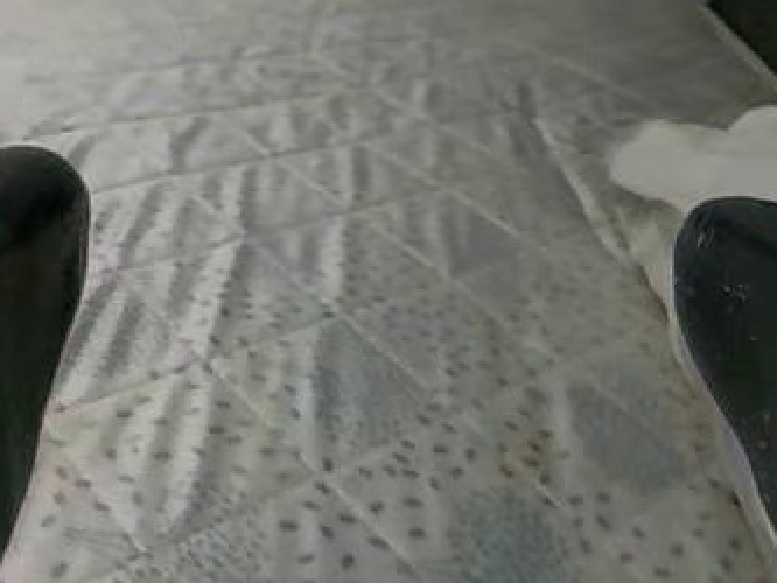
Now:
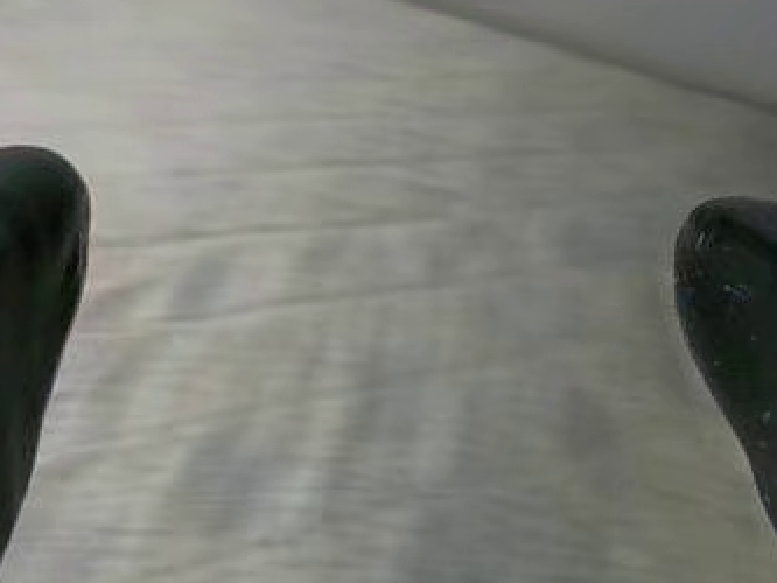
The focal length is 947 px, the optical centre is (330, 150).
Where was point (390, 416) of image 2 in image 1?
[283, 255]
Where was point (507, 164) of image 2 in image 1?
[369, 48]
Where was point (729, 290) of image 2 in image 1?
on the gripper
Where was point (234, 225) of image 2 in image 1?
[100, 118]
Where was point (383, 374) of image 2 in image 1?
[271, 223]
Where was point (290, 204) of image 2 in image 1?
[156, 97]
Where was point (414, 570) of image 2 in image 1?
[324, 375]
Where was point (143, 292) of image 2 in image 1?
hidden
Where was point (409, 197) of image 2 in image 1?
[276, 81]
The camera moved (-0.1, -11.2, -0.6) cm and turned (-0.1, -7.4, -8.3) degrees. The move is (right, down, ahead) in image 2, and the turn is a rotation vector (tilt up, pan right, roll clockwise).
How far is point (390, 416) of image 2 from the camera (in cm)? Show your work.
Match in image 1: (283, 255)
Lens distortion: small
With the camera's turn undone = (283, 255) rotated by (0.1, 7.4, 8.3) degrees = (390, 254)
Disparity in y = 254 − 416 = -162 px
Pixels from centre = 254 − 150 = 104 px
Depth = (focal length × move down − pixels from centre × move ahead) / disparity = (947 × (-11.2) − 104 × (-0.6)) / (-162) = (-10606.4 − (-62.4)) / (-162) = -10544 / (-162) = 65.1 cm
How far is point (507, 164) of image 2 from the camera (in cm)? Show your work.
Match in image 1: (369, 48)
Lens distortion: small
With the camera's turn undone = (369, 48) rotated by (0.1, 7.4, 8.3) degrees = (507, 61)
Disparity in y = 61 − 164 = -103 px
Pixels from centre = 61 − 150 = -89 px
Depth = (focal length × move down − pixels from centre × move ahead) / disparity = (947 × (-11.2) − (-89) × (-0.6)) / (-103) = (-10606.4 − 53.4) / (-103) = -10659.8 / (-103) = 103.5 cm
